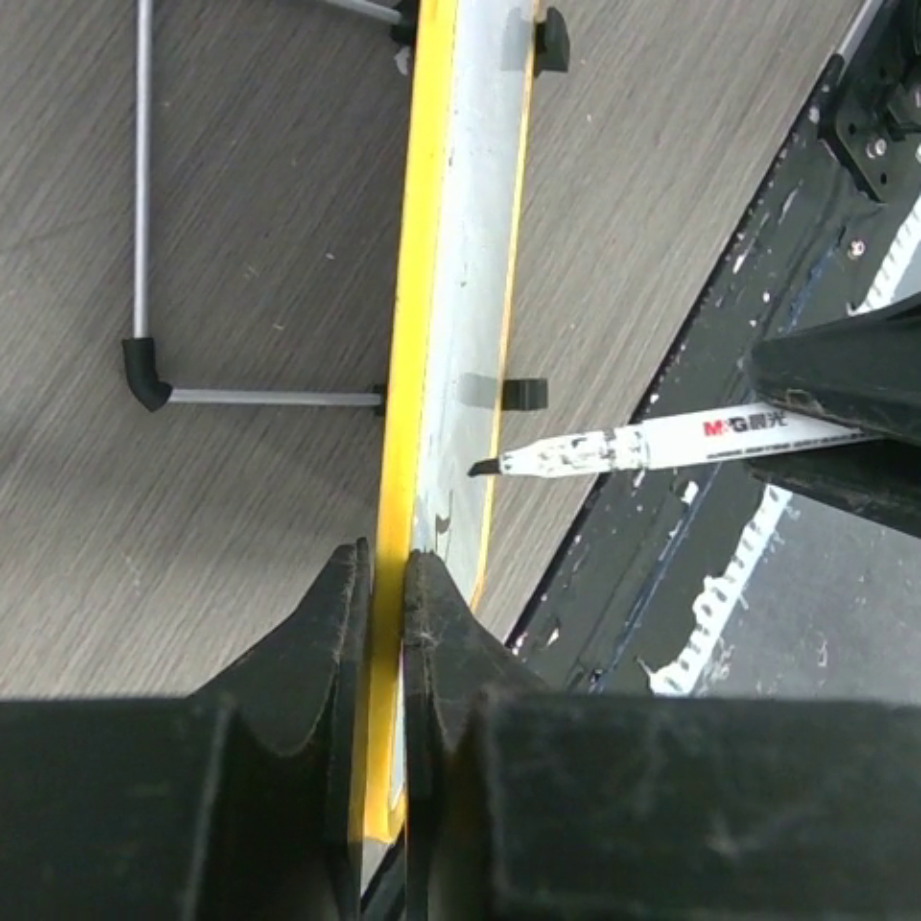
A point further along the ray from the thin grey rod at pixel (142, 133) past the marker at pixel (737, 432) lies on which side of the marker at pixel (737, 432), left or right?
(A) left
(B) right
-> B
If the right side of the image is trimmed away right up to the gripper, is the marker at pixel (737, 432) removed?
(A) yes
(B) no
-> A
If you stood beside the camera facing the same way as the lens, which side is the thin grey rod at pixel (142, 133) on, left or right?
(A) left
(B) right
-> A
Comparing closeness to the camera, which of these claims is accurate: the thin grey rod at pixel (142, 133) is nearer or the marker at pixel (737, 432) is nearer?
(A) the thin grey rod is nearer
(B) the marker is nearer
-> B
